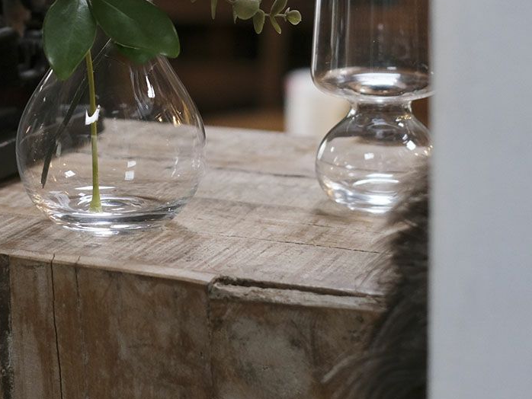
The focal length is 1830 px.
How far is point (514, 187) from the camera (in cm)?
100.2
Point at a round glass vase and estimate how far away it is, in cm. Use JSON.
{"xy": [112, 145], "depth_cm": 125.7}
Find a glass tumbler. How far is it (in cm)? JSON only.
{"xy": [373, 78], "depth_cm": 127.7}
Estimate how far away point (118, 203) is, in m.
1.250
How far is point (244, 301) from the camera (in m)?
1.148
